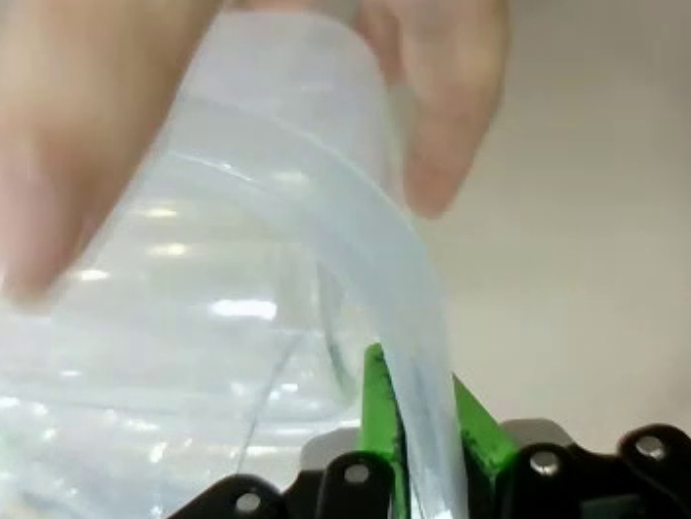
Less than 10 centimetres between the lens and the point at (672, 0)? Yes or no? No
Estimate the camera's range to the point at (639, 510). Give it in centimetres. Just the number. 10.6
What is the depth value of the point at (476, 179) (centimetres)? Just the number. 31.7
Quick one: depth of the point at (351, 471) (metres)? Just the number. 0.113
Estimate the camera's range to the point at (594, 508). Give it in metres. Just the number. 0.107
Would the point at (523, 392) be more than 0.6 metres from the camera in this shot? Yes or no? No
